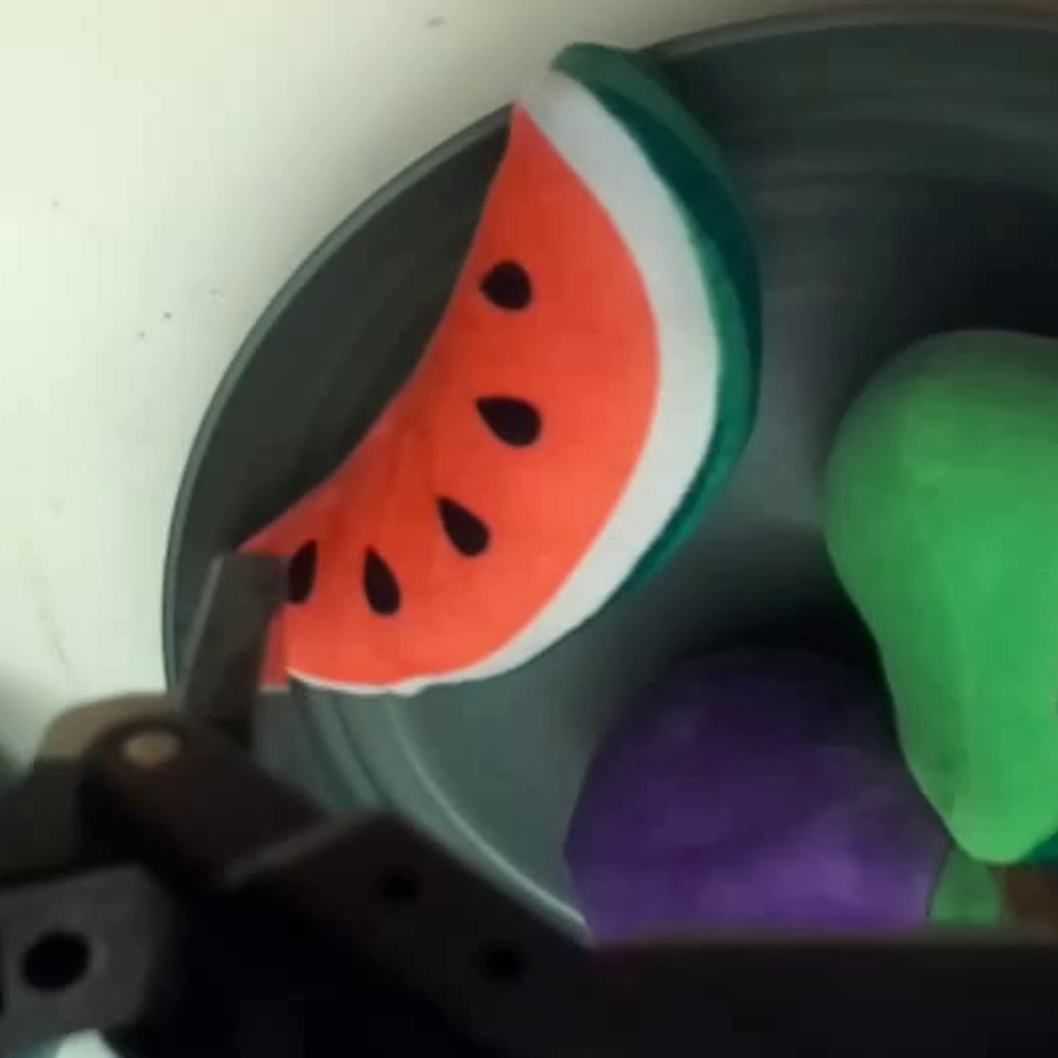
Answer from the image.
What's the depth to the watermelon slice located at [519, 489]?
About 220 mm.
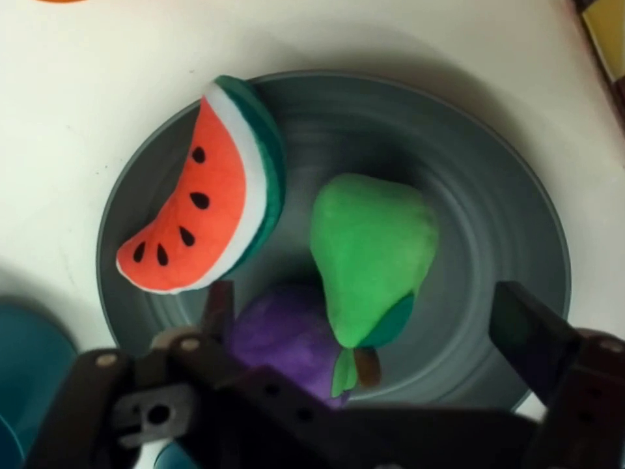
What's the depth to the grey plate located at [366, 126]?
About 230 mm.
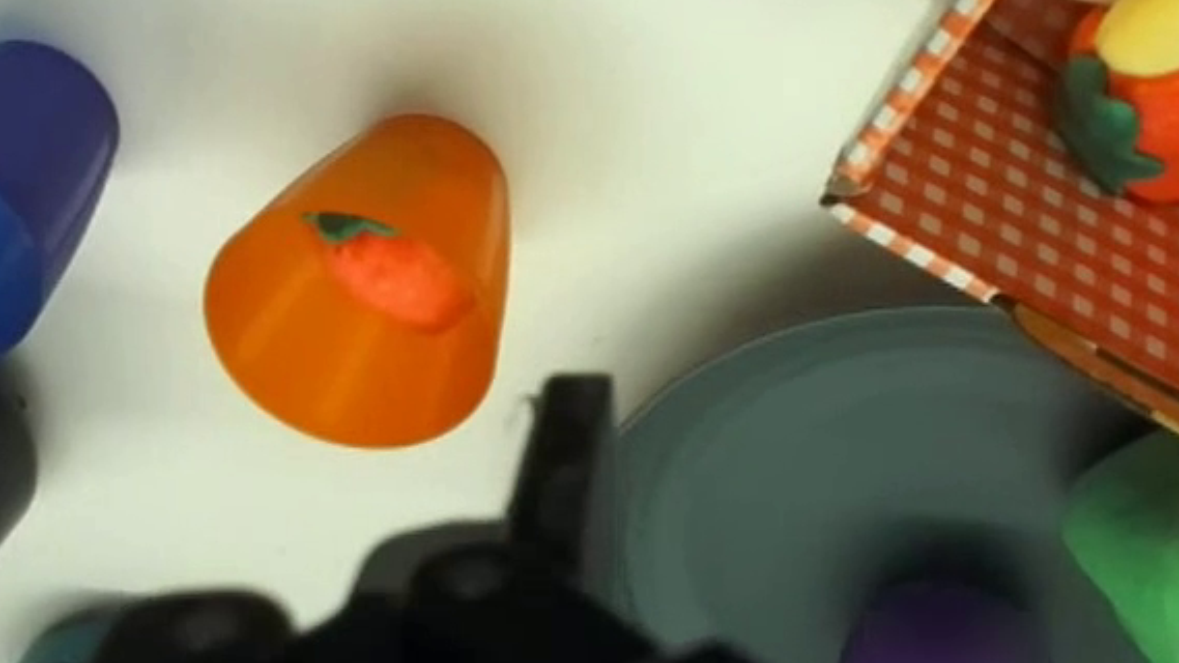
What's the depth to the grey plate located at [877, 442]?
About 489 mm.
